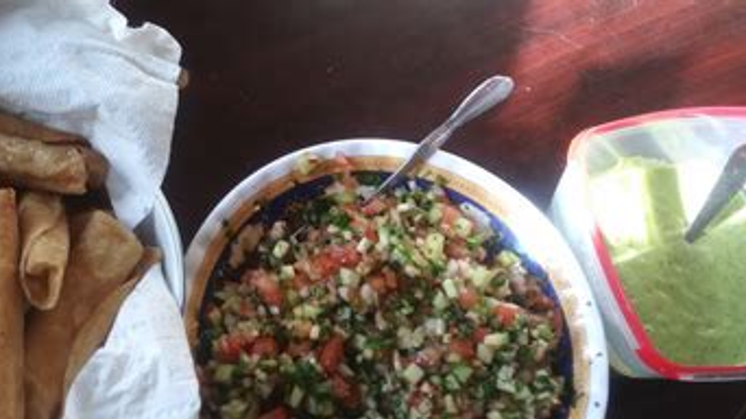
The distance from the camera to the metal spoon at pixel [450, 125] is 0.754 meters.
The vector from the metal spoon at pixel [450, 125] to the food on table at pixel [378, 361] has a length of 0.130 meters.
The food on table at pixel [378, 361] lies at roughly 0.721 meters from the camera.
